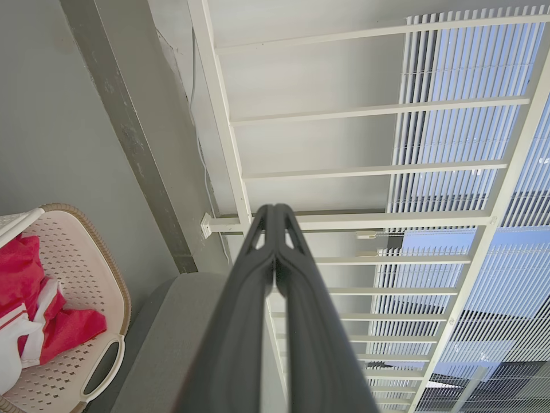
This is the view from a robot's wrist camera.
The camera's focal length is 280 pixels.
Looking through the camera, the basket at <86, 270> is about 47.6 centimetres away.
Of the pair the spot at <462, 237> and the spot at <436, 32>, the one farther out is the spot at <462, 237>.
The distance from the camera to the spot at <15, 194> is 43.5 centimetres.
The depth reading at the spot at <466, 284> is 108.4 centimetres.
